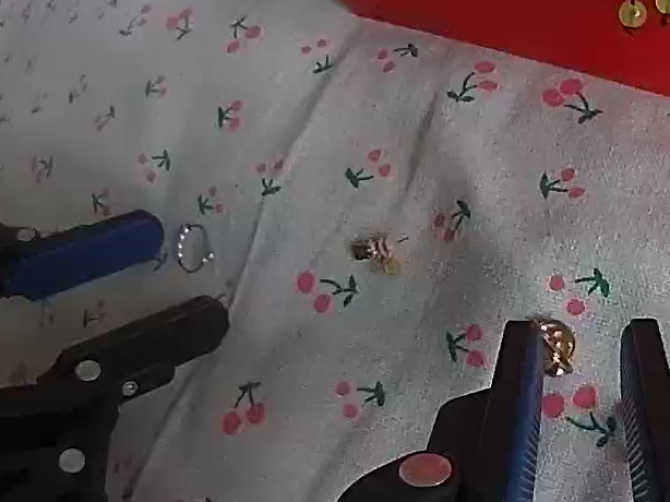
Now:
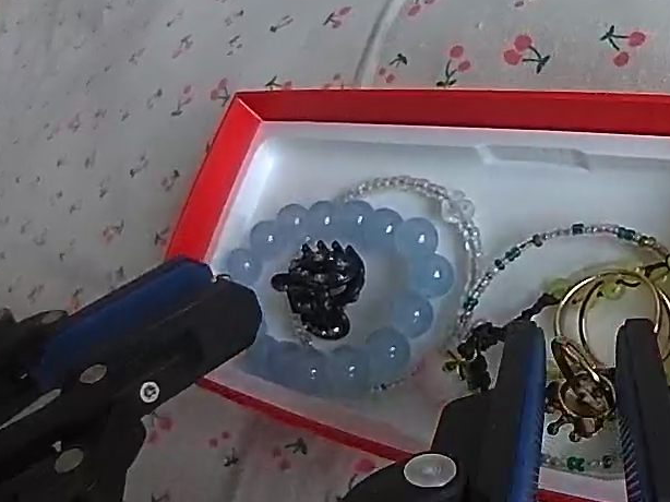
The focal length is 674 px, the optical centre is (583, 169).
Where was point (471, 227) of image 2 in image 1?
out of view
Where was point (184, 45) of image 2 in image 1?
out of view
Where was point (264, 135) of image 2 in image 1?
out of view
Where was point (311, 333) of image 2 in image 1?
out of view
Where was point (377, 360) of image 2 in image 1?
out of view
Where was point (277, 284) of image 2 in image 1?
out of view
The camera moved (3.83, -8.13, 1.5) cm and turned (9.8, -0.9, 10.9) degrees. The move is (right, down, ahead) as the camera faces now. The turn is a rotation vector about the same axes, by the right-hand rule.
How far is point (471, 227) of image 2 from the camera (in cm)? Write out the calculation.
Same point in image 1: out of view, so can't triangulate
Depth ~ 17.3 cm
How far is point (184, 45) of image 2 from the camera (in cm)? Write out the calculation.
Same point in image 1: out of view, so can't triangulate
Depth ~ 31.6 cm
